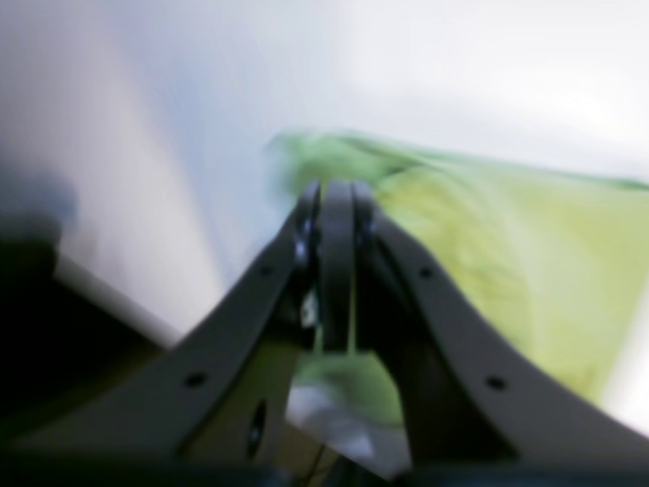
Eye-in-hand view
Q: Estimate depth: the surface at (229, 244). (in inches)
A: 12.3
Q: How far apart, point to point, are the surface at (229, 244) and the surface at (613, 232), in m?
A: 0.256
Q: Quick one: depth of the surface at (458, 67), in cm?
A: 22.3
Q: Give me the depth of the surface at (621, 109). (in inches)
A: 7.6
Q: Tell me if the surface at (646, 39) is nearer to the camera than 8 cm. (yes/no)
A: No.
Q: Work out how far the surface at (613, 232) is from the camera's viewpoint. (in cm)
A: 20.2
